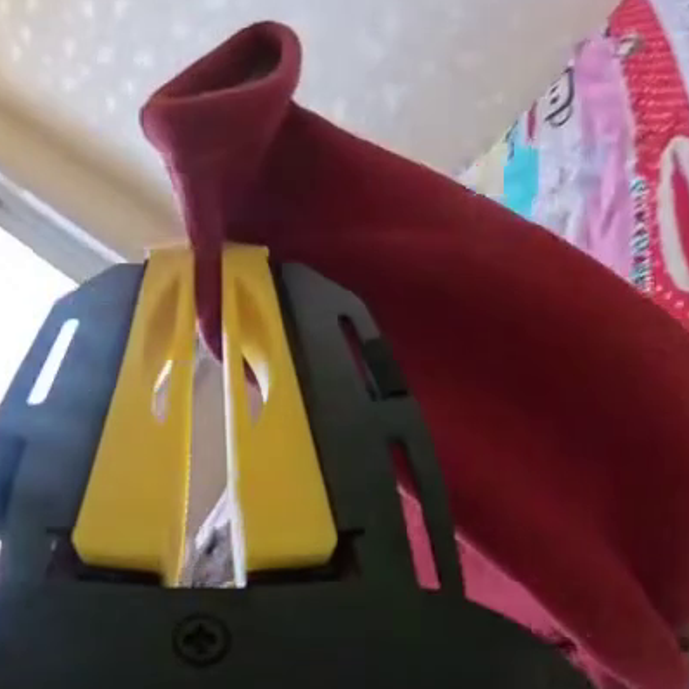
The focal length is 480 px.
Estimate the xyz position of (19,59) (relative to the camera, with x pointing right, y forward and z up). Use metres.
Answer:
(-1.287, 1.431, 1.167)

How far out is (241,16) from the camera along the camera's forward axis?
1009 mm

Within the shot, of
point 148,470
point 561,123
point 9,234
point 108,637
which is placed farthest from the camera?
point 9,234

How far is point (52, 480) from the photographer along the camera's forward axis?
6.2cm

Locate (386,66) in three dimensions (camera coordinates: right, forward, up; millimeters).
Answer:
(128, 1010, 626)

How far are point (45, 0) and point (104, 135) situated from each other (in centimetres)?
64.0

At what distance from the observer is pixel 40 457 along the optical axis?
6.3 cm

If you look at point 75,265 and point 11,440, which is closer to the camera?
point 11,440

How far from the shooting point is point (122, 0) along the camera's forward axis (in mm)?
1055

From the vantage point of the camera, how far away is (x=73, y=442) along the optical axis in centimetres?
6.7

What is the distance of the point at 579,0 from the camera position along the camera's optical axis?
0.718 metres

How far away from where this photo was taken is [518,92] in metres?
0.943

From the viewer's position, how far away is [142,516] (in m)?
0.063

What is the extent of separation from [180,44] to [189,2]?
158mm

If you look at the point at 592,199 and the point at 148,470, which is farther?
the point at 592,199

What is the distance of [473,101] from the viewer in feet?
3.305

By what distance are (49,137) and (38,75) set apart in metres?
0.439

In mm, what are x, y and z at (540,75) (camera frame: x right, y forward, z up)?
(440, 887, 523)

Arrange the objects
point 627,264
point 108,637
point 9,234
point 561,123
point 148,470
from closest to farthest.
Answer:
point 108,637 → point 148,470 → point 627,264 → point 561,123 → point 9,234

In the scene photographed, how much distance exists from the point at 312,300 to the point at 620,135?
68.9 centimetres

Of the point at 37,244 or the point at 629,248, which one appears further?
the point at 37,244

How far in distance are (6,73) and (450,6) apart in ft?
6.403

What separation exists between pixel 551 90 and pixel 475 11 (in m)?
0.215
